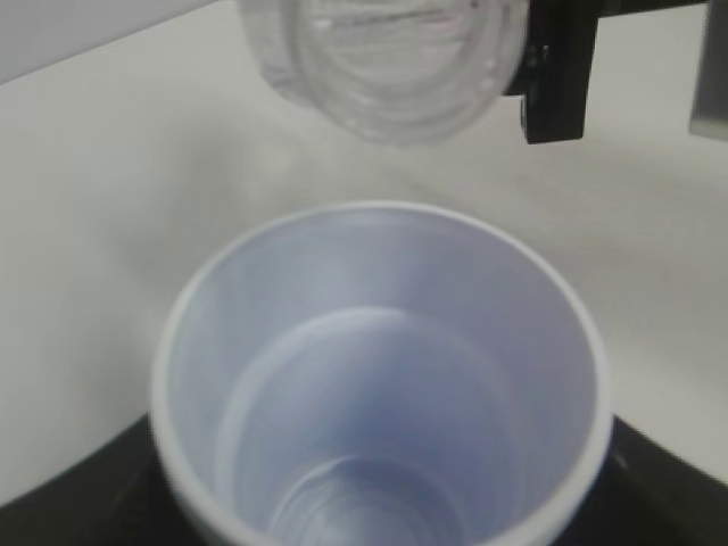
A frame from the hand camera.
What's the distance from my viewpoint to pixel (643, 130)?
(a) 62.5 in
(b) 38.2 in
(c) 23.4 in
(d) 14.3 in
d
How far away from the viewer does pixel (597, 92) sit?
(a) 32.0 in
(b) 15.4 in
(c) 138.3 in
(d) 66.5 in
b
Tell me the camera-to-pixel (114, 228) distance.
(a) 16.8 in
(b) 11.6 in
b
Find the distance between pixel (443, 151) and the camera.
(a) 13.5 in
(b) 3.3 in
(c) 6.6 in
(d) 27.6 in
a
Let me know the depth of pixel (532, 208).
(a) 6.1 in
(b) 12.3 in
b
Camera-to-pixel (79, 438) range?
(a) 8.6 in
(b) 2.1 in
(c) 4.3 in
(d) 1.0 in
a
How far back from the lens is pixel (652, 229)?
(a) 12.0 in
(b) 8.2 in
a
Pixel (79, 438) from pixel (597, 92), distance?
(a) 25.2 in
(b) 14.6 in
b
